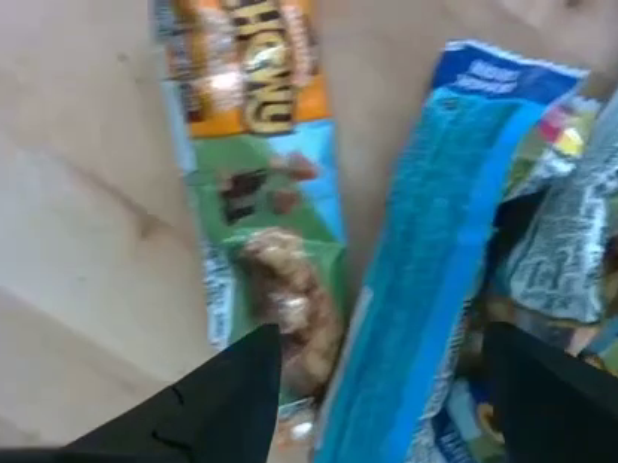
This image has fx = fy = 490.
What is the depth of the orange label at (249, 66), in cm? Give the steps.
Physical span ~ 3.1 cm
Endpoints: (172, 69), (318, 64)
Apparent span = sqrt((318 - 172)**2 + (69 - 64)**2) = 146 px
Depth = focal length * physical span / apparent span = 490 * 3.1 / 146 = 10.4 cm
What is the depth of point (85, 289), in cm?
14.0
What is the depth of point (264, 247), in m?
0.111
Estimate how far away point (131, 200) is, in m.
0.131
